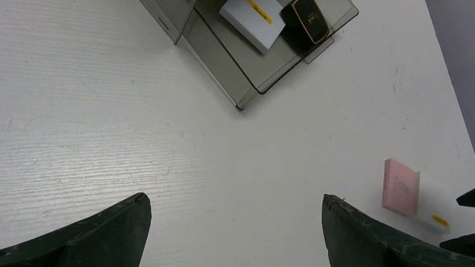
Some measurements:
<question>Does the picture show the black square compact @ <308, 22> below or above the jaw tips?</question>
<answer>Above</answer>
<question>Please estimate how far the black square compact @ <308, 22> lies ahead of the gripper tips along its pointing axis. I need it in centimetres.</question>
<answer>Approx. 32.1 centimetres</answer>
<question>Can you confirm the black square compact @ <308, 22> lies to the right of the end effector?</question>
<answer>Yes</answer>
